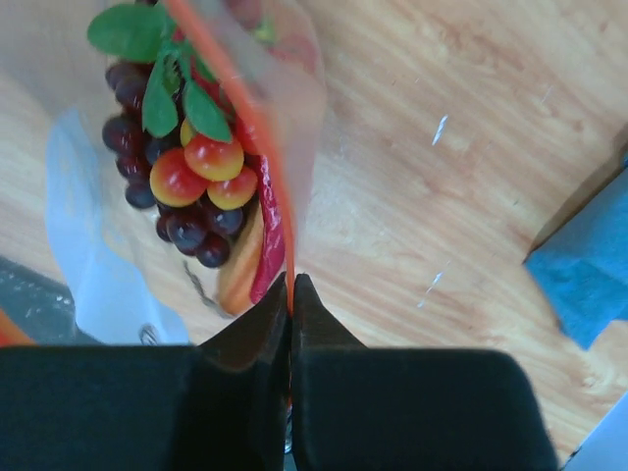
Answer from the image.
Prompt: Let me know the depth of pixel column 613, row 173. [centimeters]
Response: 36.8 cm

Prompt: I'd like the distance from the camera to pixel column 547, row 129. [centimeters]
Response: 35.0 cm

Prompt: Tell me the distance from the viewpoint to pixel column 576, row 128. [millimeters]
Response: 352 mm

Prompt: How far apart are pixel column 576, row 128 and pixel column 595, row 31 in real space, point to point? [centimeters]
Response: 8.1 cm

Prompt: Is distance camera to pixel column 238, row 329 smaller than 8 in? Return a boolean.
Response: True

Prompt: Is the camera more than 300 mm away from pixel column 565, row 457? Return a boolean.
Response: True

